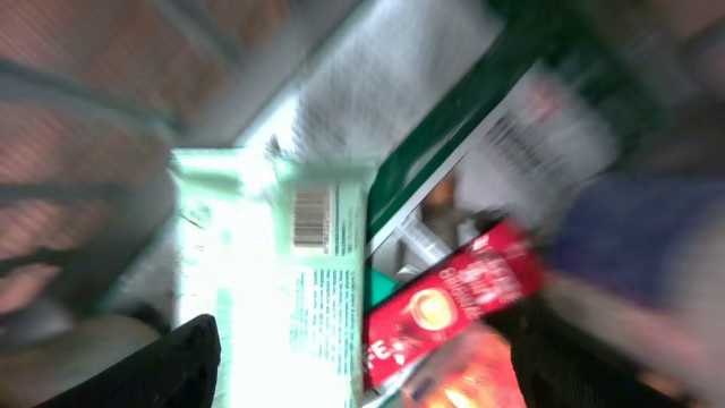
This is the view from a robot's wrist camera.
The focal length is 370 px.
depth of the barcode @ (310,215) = 16 cm
